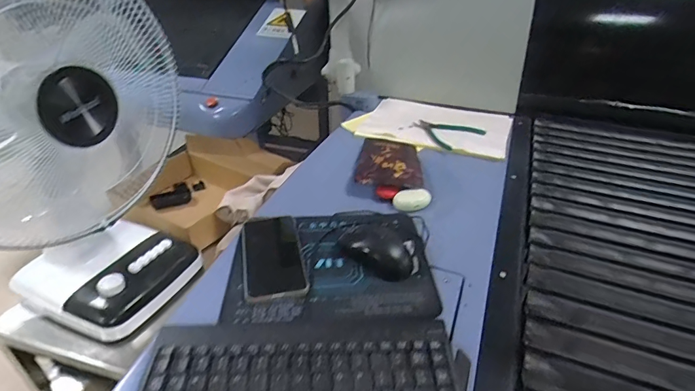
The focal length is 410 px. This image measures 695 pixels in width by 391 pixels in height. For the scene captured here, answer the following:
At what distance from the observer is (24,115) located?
2.216ft

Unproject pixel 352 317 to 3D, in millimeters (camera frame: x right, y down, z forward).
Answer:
(6, 137, 465)

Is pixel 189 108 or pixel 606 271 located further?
pixel 189 108

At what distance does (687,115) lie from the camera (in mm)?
880

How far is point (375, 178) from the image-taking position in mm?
723

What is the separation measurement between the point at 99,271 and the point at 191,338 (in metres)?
0.563

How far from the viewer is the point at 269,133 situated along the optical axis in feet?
8.314

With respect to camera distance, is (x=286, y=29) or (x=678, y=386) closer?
(x=678, y=386)

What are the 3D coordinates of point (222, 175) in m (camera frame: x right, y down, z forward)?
(-0.374, -0.060, 1.233)

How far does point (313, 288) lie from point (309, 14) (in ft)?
4.552

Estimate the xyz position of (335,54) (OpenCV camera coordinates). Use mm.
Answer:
(-29, -340, 995)

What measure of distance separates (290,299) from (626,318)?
15.18 inches

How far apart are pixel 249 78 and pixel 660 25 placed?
1260 millimetres

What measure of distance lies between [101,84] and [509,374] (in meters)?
0.713

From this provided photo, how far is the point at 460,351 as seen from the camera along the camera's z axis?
1.413 feet

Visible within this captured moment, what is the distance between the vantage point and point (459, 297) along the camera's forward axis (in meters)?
0.500

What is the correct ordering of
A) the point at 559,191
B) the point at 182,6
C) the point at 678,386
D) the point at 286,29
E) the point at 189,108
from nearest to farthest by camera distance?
1. the point at 678,386
2. the point at 559,191
3. the point at 189,108
4. the point at 286,29
5. the point at 182,6

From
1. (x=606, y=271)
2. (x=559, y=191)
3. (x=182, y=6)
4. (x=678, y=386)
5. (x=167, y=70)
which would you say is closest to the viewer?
(x=678, y=386)

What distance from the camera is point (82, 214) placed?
82.4cm

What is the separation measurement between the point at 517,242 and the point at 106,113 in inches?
26.23

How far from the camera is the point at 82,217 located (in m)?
0.826

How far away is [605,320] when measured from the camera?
1.539ft

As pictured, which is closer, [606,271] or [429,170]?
[606,271]
